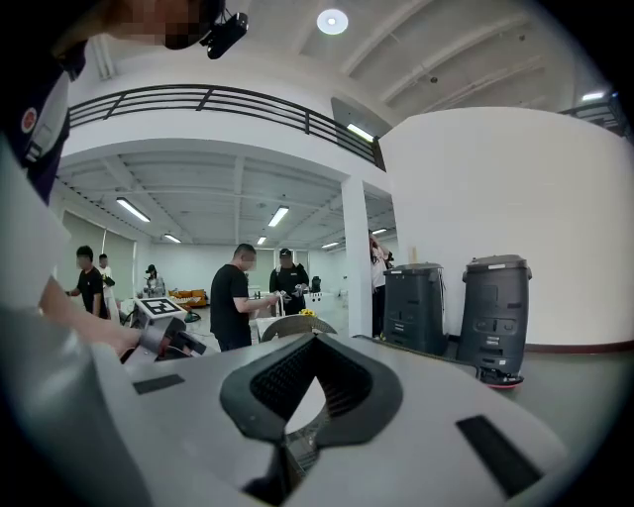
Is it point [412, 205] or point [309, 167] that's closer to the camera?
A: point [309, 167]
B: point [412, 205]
A
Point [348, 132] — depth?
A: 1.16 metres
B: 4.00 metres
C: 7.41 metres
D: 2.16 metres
D
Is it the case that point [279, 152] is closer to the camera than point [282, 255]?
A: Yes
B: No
A
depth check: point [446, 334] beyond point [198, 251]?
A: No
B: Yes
A
